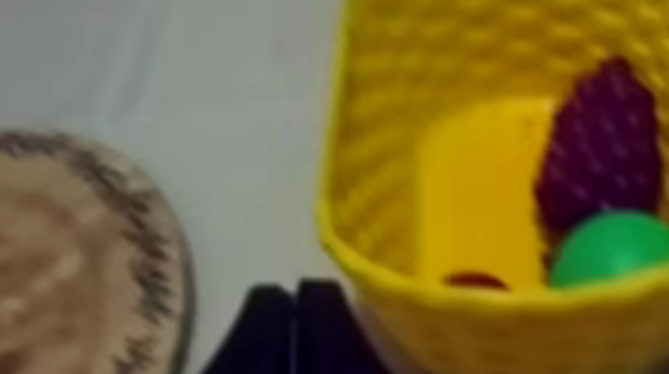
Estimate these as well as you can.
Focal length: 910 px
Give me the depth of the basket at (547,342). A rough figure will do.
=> Approximately 0.33 m.
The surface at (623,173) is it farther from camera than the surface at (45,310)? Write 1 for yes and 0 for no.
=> 0
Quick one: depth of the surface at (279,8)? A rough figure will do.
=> I'd say 0.63 m.
